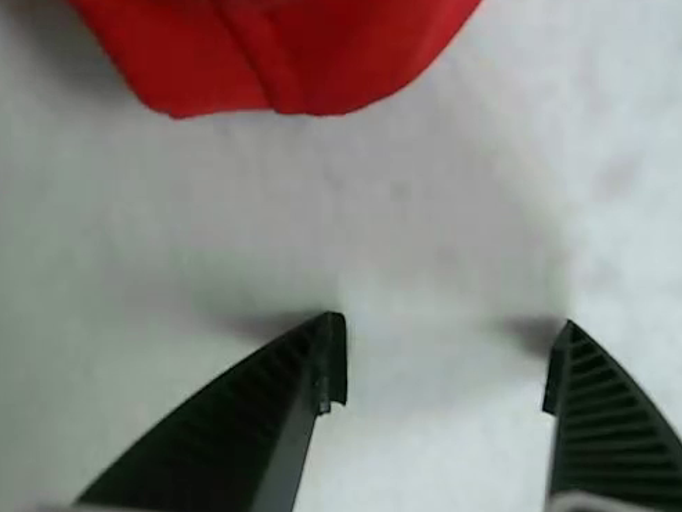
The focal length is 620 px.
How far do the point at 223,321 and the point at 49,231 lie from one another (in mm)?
35

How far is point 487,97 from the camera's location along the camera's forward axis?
4.24 inches

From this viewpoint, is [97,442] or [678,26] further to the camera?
[97,442]

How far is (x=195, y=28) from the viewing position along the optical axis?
3.91 inches

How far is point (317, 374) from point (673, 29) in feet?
0.28

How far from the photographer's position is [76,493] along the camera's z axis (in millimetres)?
129

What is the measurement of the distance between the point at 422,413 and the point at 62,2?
98 mm

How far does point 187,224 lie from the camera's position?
4.53 inches

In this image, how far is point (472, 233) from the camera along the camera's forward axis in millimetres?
114

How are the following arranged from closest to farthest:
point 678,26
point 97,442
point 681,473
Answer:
point 681,473
point 678,26
point 97,442

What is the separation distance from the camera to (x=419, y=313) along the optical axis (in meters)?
0.12

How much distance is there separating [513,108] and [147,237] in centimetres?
7.0

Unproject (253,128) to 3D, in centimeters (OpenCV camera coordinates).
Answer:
(-1.5, -2.2, 11.0)

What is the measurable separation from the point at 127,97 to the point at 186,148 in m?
0.01

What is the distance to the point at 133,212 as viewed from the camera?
0.376 ft

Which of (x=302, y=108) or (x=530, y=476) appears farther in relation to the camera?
(x=530, y=476)

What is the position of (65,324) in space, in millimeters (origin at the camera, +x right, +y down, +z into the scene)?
(-51, 13, 120)

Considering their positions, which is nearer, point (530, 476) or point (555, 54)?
point (555, 54)

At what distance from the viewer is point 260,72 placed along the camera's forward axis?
0.335ft

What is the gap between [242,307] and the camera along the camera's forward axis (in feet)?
0.39

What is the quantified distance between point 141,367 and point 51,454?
26mm

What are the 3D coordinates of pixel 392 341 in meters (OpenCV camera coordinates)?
(0.010, 0.016, 0.120)

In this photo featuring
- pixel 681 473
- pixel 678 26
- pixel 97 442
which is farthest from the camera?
pixel 97 442
